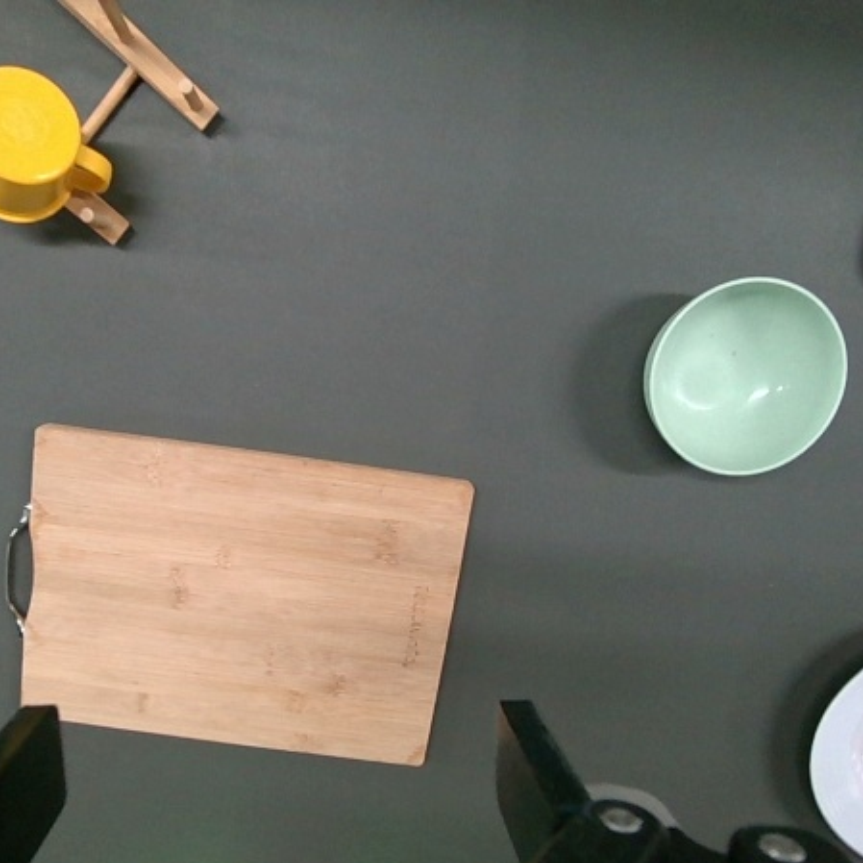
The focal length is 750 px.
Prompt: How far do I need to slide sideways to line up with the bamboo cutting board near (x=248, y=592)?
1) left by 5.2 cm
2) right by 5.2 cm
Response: 1

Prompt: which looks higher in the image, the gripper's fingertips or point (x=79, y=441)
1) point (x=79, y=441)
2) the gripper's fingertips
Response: 1

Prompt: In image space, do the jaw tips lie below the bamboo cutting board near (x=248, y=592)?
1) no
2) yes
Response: 2

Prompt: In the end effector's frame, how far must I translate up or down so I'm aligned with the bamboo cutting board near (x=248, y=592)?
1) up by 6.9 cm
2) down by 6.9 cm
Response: 2

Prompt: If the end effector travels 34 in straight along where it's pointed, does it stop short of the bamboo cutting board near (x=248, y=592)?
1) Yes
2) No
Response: 2

